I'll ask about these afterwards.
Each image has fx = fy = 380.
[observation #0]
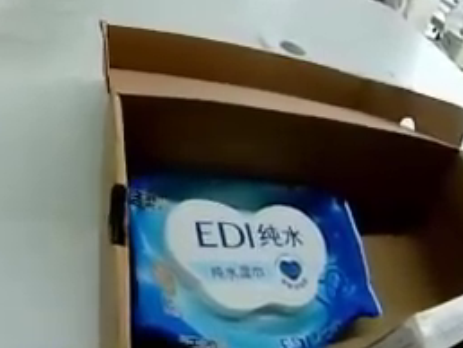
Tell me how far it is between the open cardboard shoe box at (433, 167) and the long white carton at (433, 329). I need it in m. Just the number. 0.156
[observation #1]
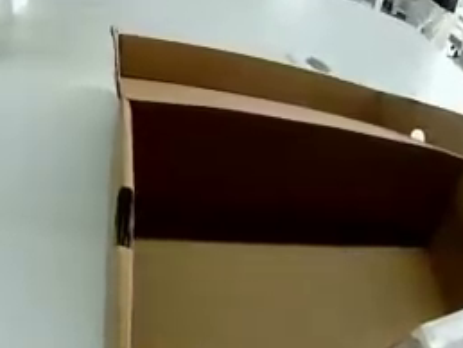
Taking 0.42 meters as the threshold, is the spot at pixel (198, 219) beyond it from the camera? no
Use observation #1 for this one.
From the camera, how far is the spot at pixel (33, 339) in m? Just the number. 0.169
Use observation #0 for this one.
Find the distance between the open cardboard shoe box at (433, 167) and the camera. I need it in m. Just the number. 0.296
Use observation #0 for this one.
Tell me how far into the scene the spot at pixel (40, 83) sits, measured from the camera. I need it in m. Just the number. 0.310
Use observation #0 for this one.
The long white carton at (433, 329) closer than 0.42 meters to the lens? yes
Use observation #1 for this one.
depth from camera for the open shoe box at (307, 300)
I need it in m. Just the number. 0.243
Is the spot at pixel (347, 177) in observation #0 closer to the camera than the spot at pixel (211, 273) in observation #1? no
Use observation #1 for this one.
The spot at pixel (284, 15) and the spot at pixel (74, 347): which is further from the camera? spot at pixel (284, 15)
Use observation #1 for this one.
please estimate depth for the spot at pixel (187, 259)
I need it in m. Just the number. 0.236
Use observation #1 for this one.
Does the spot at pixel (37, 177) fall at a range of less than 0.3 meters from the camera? yes
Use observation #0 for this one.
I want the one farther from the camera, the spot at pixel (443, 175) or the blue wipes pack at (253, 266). spot at pixel (443, 175)
